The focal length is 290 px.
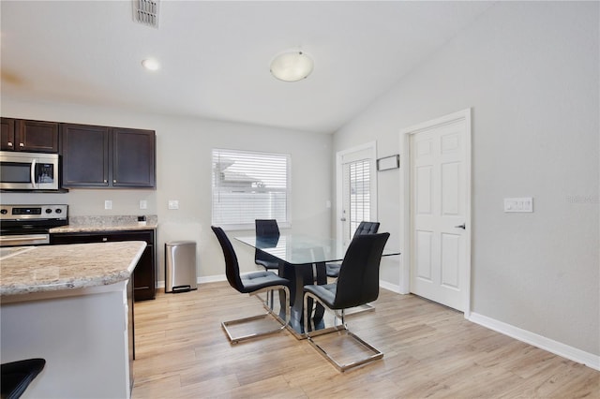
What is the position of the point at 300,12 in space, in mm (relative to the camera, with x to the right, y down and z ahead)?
(4, -1647, 2578)

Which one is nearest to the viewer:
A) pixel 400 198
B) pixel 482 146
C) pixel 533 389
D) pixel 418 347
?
pixel 533 389

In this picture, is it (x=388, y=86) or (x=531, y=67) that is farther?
(x=388, y=86)

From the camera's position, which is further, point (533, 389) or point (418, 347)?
point (418, 347)

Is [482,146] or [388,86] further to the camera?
[388,86]

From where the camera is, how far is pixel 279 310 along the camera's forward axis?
10.0 feet

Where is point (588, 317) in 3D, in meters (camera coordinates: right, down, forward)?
(2.07, 0.84, 2.10)

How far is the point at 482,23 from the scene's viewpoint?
2.79m

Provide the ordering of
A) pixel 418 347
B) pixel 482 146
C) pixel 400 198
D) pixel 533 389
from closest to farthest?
pixel 533 389, pixel 418 347, pixel 482 146, pixel 400 198

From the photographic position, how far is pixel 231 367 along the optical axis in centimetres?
204

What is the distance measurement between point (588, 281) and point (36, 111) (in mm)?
5594

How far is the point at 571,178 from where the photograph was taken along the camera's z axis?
2.20m

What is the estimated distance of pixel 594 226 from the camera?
6.84 feet

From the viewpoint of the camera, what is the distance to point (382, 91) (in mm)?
3916

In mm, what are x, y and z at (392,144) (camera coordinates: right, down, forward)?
(1206, -716, 3824)

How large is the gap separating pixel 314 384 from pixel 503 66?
3026 millimetres

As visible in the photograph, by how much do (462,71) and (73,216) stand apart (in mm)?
4721

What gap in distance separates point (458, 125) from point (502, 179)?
29.7 inches

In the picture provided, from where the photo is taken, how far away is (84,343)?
111 centimetres

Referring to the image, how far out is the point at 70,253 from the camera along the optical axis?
142cm

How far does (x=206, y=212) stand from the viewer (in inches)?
166

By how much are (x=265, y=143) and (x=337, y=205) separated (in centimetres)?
157

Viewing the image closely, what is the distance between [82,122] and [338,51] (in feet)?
10.5
